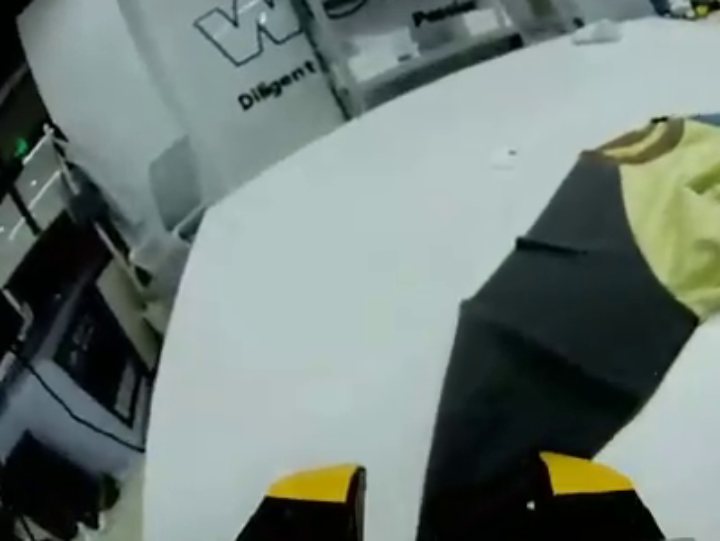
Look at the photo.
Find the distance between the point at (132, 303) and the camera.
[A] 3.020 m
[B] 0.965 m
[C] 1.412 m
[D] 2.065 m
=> D
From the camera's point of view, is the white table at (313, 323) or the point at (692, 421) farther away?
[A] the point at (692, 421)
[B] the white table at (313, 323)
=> B
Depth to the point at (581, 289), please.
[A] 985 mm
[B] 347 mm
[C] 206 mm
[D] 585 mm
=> C
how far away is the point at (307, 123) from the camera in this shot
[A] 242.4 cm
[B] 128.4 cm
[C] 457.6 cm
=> A
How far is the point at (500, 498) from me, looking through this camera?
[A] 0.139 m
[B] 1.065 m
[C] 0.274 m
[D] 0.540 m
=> A
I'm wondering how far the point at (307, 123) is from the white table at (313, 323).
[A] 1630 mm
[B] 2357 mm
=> B
